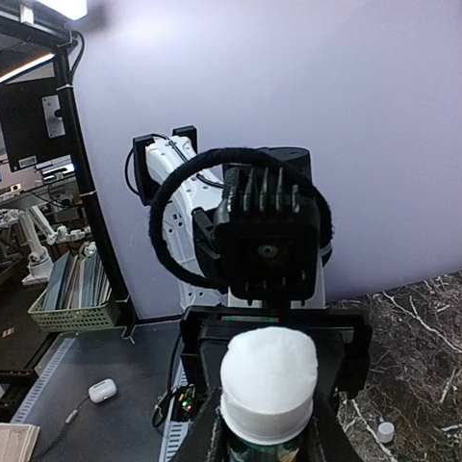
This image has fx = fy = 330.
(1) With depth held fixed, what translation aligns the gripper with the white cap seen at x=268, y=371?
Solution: right by 0.0 centimeters; up by 3.4 centimeters
